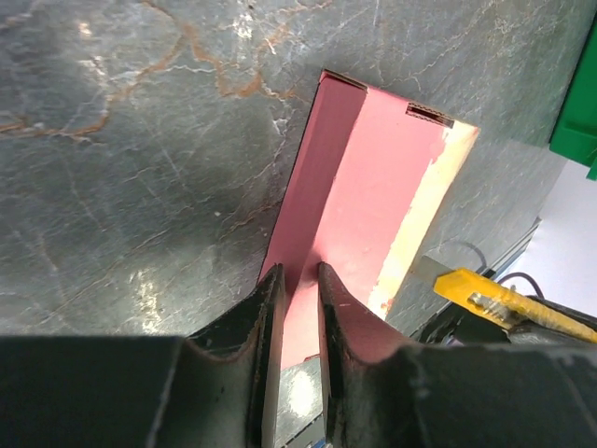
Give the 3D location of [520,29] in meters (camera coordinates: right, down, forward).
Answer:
(0.136, -0.123, 0.228)

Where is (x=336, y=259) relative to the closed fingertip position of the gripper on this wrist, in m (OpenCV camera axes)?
(0.016, -0.005, 0.003)

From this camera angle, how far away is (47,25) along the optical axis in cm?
7.5

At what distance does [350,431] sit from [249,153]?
0.306 feet

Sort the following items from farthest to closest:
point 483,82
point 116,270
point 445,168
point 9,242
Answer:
point 483,82, point 445,168, point 116,270, point 9,242

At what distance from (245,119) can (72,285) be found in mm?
73

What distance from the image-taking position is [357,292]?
176 millimetres

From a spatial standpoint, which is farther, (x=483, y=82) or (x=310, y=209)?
(x=483, y=82)

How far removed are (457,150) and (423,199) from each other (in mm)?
27

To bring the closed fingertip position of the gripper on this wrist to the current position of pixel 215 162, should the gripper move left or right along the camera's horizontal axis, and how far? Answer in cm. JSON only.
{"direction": "left", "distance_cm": 2.7}

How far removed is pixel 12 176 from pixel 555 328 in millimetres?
223

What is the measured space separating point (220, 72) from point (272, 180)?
0.155 feet

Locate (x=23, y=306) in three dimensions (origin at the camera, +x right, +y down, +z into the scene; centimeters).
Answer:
(-7.7, 2.3, 10.0)

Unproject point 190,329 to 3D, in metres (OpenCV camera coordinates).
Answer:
(-0.047, 0.044, 0.152)

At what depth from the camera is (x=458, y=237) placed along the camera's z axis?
1.175 ft

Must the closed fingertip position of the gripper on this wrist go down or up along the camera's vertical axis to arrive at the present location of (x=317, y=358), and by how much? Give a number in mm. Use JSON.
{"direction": "down", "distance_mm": 77}

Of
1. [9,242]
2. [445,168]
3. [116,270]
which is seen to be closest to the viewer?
[9,242]

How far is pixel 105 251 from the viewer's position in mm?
108

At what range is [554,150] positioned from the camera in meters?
0.425

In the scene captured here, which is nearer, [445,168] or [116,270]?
[116,270]

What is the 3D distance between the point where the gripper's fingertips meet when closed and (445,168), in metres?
0.082

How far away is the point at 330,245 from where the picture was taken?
145 mm

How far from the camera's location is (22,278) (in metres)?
0.096

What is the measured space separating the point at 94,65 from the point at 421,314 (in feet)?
1.283

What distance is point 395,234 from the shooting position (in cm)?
16.9

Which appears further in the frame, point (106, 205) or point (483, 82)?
point (483, 82)

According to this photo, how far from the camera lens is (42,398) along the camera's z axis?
0.100ft
